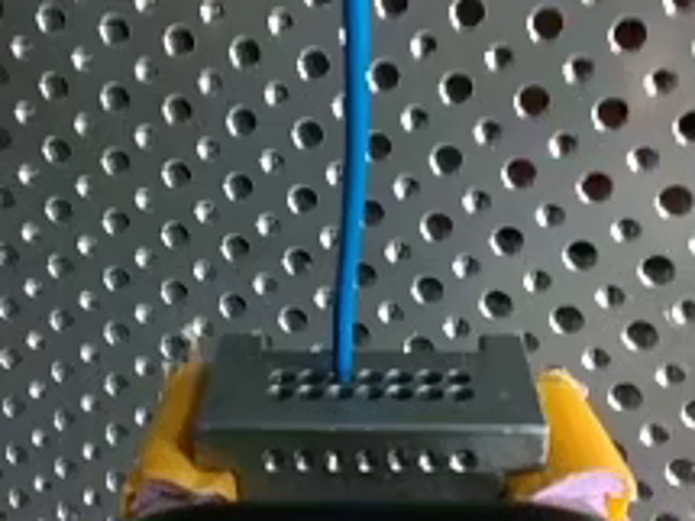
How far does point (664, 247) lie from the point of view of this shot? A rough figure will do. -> Around 10in.
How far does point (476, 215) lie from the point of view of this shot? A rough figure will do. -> Around 11in.
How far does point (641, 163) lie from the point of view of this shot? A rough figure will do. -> Around 10in.
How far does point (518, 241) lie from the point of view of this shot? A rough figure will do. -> Around 11in.
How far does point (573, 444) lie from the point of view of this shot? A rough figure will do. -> Around 5in.
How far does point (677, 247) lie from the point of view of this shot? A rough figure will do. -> Around 10in.
